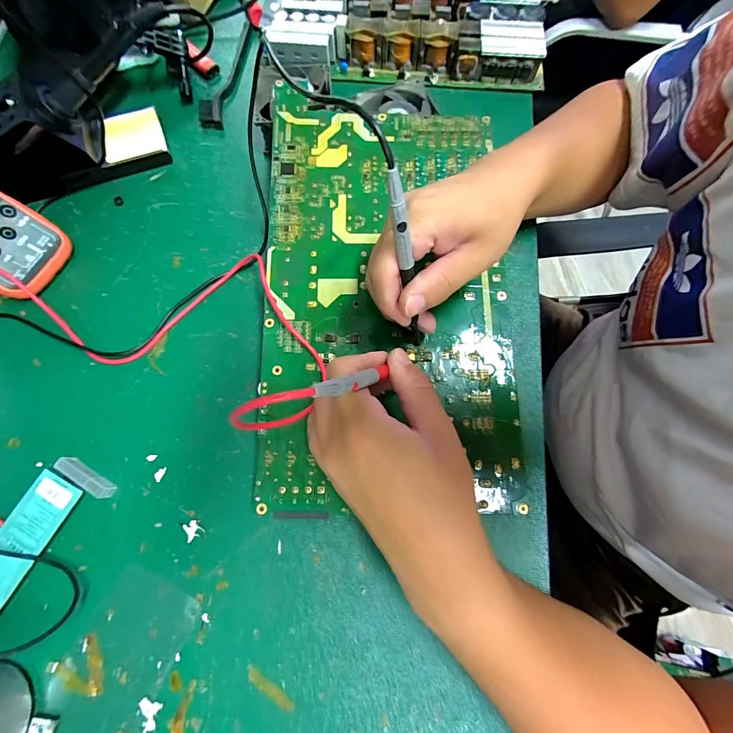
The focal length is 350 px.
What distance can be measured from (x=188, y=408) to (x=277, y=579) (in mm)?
155

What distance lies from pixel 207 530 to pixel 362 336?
0.194 meters

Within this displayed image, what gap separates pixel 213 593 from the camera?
256 mm

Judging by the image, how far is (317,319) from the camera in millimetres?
278

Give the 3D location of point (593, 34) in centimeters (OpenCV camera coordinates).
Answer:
(45.2, -66.3, 68.9)

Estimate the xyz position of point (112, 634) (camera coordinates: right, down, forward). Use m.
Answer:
(-0.183, 0.193, 0.249)

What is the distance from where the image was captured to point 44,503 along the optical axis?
0.266m

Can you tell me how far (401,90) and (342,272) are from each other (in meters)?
0.232

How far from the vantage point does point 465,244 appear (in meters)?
0.216

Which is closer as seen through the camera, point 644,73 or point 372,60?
point 644,73

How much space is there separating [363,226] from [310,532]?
0.832 feet

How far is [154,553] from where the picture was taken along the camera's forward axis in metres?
0.264

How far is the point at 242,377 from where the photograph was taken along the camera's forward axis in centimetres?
30.6

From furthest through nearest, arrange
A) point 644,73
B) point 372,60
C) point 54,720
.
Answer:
1. point 372,60
2. point 644,73
3. point 54,720

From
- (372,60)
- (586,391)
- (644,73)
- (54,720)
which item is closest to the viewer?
(54,720)

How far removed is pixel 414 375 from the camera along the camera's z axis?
0.681ft

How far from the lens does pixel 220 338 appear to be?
317mm

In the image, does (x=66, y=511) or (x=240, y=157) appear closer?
(x=66, y=511)

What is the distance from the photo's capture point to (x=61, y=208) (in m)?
0.356

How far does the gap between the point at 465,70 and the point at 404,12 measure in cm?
10.3

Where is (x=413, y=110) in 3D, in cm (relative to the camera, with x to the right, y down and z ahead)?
(4.9, -26.3, 35.6)

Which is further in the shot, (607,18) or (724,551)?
(607,18)

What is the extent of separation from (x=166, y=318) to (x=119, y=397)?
80 millimetres
